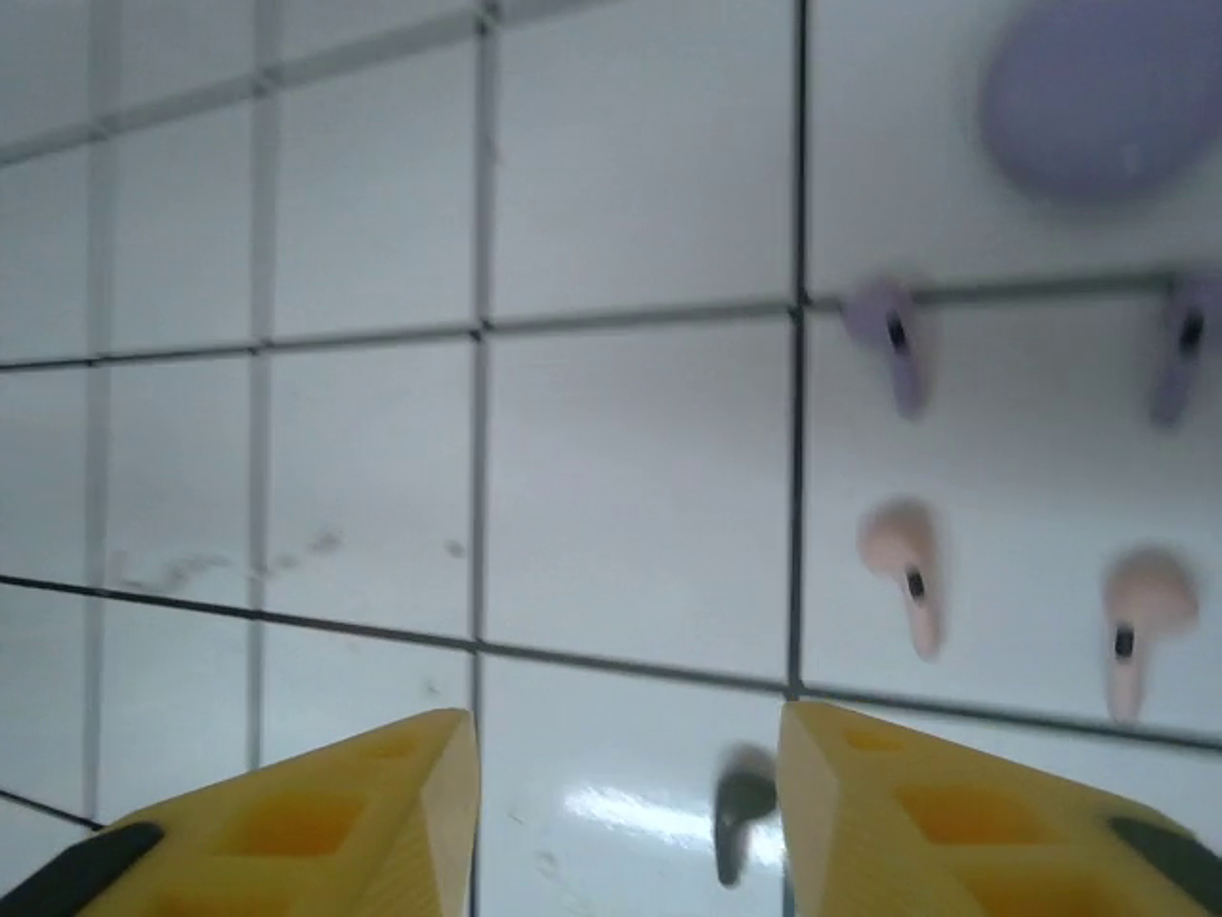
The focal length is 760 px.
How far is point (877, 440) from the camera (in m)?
0.188
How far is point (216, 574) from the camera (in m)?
0.290
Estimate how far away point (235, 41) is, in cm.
28.9
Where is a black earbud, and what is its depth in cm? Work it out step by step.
Position in the image: (741, 814)
Endpoints: (742, 874), (747, 769)
Span in the image = √((747 - 742)² + (874 - 769)²) = 105 px
Real span ≈ 2.9 cm
Distance = focal length · real span / span in the image = 760 · 2.9 / 105 = 21.0 cm
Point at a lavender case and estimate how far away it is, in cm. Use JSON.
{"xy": [1098, 106], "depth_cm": 15.3}
